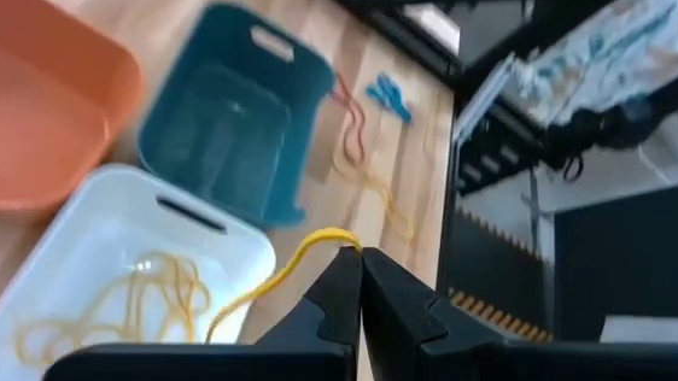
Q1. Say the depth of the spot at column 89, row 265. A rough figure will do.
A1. 29 centimeters

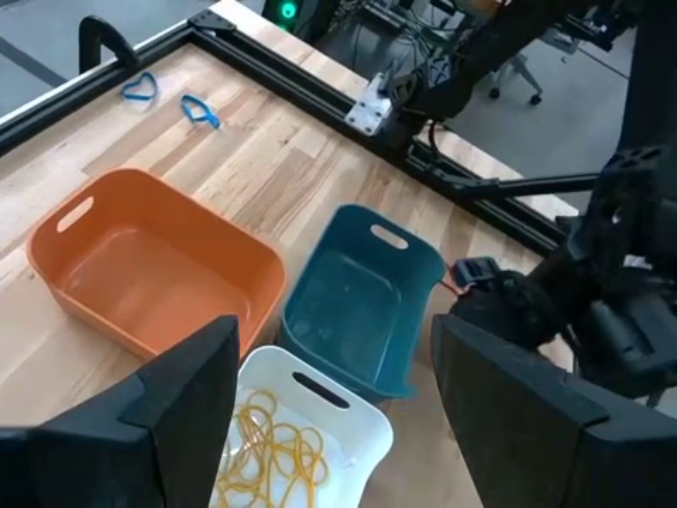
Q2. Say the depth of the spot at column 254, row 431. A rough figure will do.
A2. 41 centimeters

